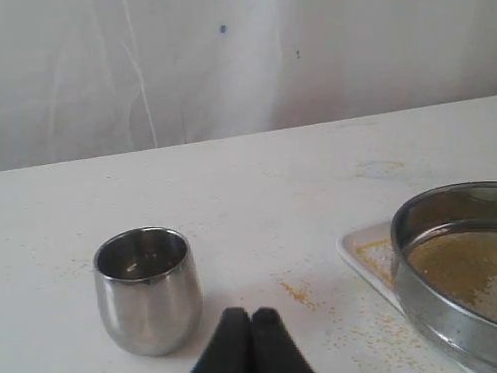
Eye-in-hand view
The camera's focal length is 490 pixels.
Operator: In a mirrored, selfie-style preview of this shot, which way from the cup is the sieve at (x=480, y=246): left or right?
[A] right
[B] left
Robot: B
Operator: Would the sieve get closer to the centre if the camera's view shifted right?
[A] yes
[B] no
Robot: A
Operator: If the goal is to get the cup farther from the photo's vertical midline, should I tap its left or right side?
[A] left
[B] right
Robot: B
